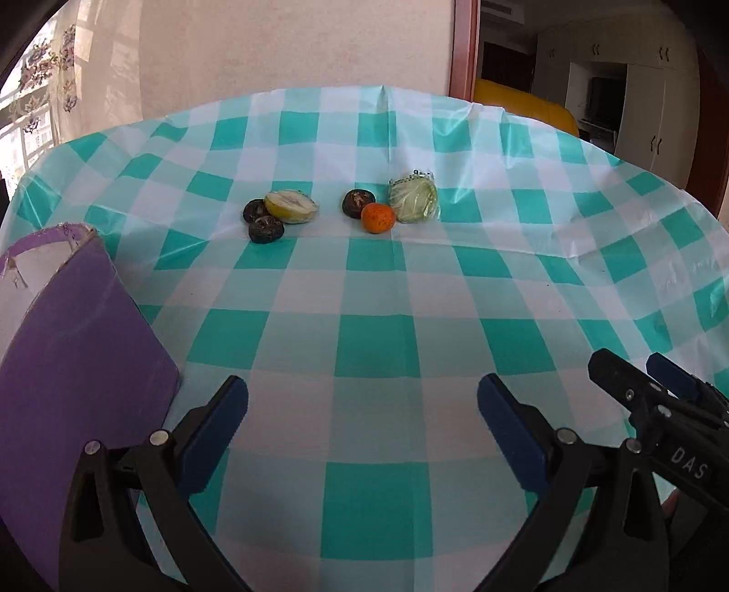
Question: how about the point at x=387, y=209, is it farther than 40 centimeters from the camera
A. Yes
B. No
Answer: B

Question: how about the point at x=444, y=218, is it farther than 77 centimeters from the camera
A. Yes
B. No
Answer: B

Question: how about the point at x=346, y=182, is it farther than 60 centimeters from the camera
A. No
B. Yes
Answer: A

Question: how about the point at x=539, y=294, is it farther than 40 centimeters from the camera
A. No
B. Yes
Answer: A

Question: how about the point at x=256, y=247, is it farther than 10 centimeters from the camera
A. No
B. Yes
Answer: B

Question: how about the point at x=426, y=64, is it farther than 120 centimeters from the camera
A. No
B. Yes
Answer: A

